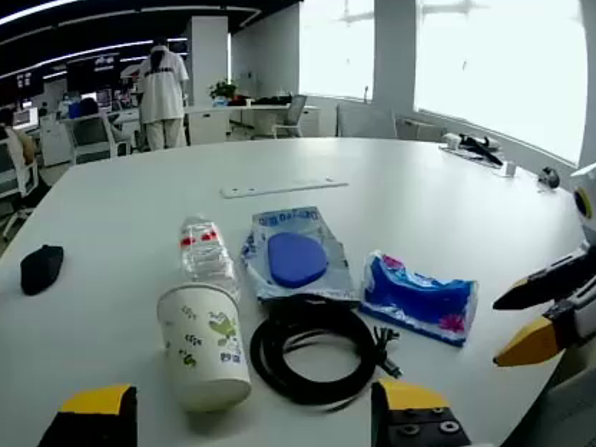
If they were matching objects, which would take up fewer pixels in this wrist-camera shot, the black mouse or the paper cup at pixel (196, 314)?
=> the black mouse
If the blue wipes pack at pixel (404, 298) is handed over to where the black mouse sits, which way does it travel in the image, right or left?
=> left
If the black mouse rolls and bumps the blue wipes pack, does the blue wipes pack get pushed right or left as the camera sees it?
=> right
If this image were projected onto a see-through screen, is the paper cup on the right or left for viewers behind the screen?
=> right
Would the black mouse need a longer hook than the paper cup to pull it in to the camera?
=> yes
